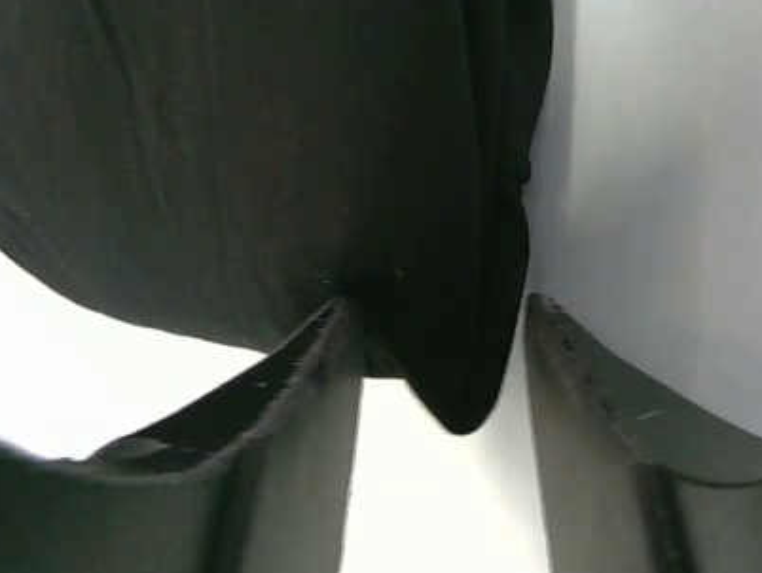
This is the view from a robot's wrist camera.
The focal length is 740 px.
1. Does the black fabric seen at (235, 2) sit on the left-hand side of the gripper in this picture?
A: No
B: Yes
B
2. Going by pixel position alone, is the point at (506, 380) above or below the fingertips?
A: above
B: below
B
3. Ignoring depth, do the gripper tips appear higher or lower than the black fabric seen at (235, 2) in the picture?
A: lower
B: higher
A
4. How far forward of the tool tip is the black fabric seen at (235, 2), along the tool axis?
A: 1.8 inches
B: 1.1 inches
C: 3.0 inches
B
